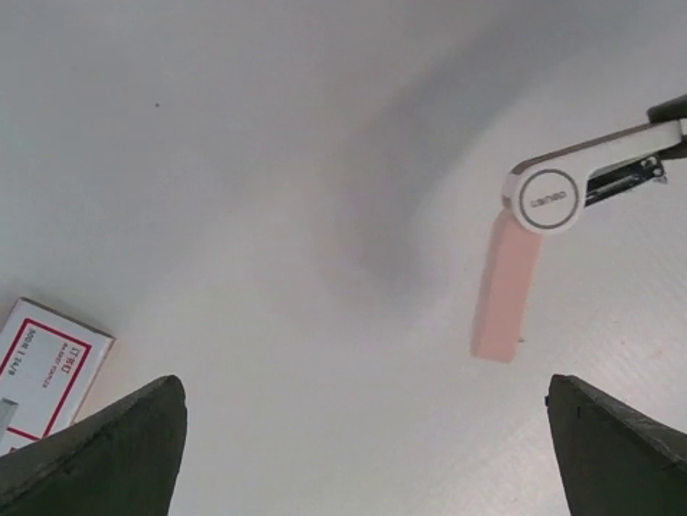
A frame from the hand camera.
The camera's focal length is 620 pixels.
In the photo, does the pink-and-white box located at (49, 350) appear to the left of the hand? (yes/no)
Yes

How far does the hand need to go straight ahead to be even with the pink-and-white box in cm?
6.3 centimeters

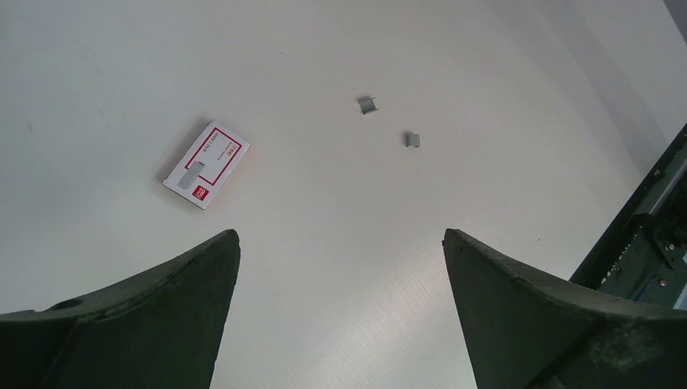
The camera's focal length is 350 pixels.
In the photo, does the small box located at (196, 178) appear to the left of the hand? (yes/no)
Yes

How far does the hand need to go straight ahead to be even with the small box located at (196, 178) in cm?
11.2 centimeters

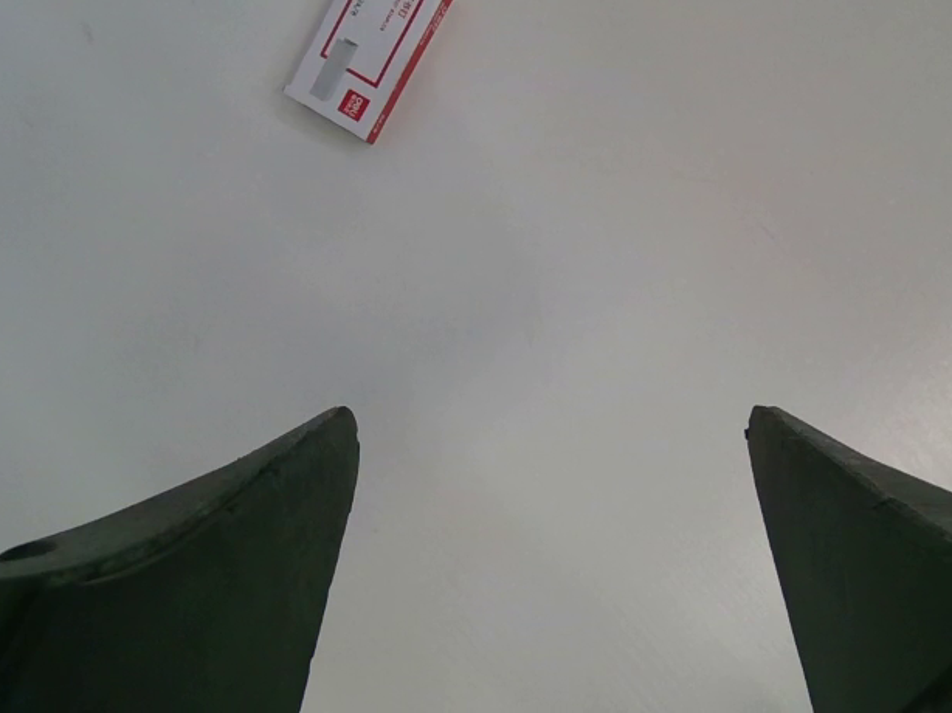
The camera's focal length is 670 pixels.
In the photo, does the small red-and-white box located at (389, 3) appear to the left of the hand? (yes/no)
Yes

How far does the hand need to go straight ahead to be even with the small red-and-white box in cm?
19.1 centimeters

